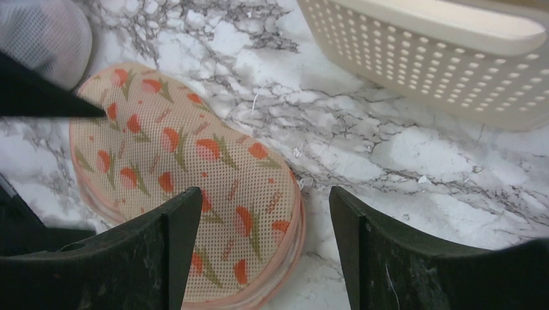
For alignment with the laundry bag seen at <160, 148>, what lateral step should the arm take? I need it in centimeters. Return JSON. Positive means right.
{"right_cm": -11.3}
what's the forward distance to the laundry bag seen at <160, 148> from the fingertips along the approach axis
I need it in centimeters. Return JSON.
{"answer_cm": 11.3}
